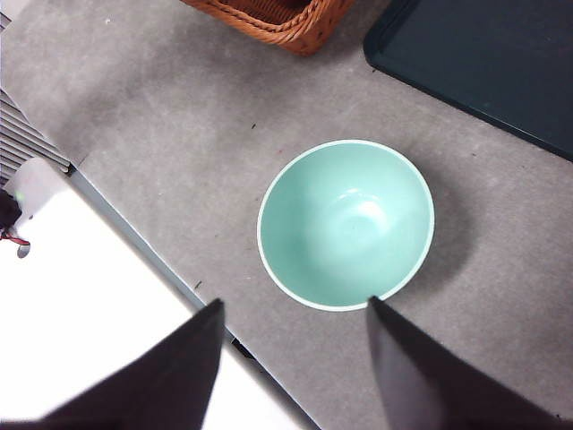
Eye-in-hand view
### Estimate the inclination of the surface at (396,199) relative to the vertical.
33 degrees.

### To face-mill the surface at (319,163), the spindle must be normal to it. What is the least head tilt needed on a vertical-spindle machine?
61 degrees.

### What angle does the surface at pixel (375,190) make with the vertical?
37 degrees.

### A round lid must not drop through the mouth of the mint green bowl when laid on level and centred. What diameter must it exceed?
0.11 metres.

